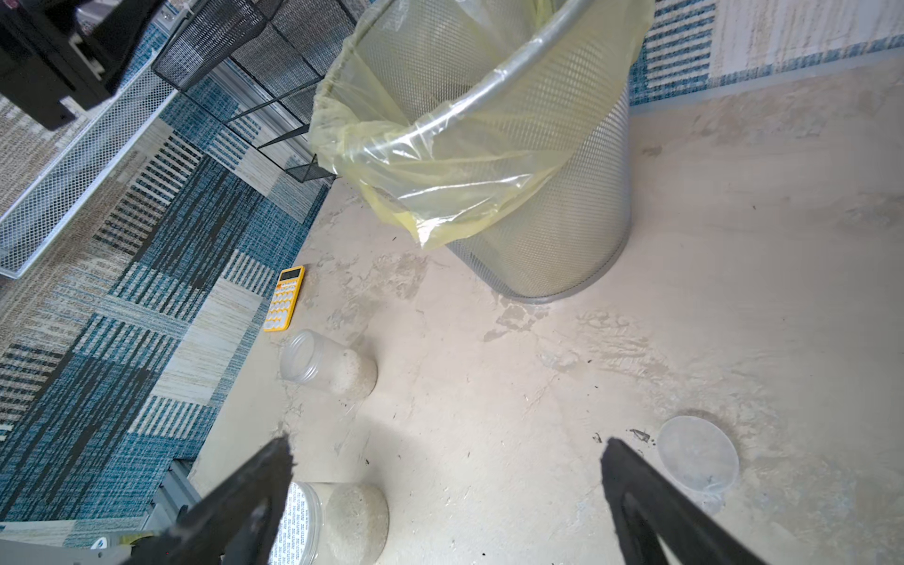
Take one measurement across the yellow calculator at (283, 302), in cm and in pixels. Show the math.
Actual size ≈ 14.1 cm
Opposite edges: (274, 331), (295, 267)
Apparent size = √((295 − 274)² + (331 − 267)²) = 67 px
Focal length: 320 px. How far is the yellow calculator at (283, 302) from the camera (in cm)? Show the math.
Distance = focal length × actual size / apparent size = 320 × 14.1 / 67 = 67.3 cm
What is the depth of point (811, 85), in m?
0.350
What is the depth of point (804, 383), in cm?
25.7
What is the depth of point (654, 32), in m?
0.407
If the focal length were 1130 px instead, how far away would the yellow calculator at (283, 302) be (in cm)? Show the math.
Distance = focal length × actual size / apparent size = 1130 × 14.1 / 67 = 237.8 cm
